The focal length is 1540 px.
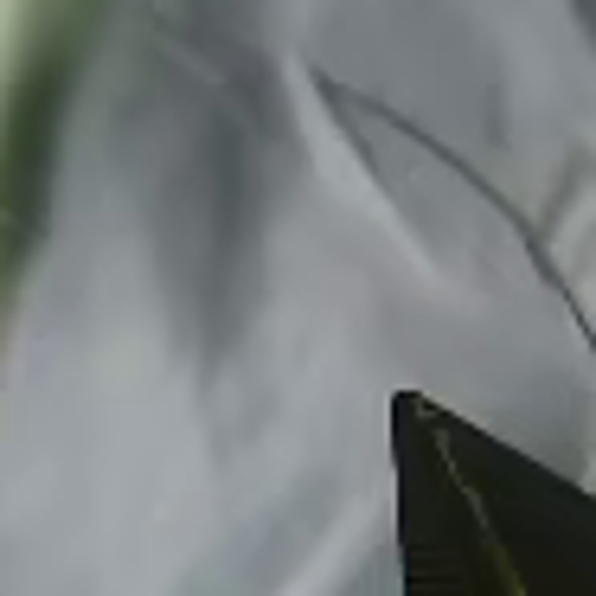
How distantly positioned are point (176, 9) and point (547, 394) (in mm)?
186

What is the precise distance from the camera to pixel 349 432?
287 millimetres

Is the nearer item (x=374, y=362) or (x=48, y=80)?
(x=48, y=80)

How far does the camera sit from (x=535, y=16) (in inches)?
9.61

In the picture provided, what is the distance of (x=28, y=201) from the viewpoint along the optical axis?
0.18 m

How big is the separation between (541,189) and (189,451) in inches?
3.30

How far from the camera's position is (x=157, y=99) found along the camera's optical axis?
19.1 cm

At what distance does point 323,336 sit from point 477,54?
5.4 cm

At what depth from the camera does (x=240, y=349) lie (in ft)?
0.79

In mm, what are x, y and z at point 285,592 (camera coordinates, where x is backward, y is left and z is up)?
(-310, 3, -58)

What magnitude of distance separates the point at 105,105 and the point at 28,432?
53 millimetres

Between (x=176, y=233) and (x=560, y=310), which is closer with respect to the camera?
(x=176, y=233)

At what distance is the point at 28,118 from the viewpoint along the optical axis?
176 millimetres

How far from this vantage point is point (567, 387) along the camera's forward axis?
1.153 feet

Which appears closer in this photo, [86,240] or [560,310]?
[86,240]

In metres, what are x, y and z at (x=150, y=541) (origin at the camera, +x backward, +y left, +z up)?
(-0.258, 0.025, -0.041)

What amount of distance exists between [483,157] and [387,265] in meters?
0.03

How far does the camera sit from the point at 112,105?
0.19 m

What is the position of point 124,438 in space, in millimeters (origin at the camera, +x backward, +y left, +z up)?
(-233, 26, -21)

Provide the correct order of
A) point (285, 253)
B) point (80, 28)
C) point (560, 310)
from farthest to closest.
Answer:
1. point (560, 310)
2. point (285, 253)
3. point (80, 28)

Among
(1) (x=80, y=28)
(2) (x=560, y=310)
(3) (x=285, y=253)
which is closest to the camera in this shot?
(1) (x=80, y=28)

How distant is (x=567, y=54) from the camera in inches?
10.23

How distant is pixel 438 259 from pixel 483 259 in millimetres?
16
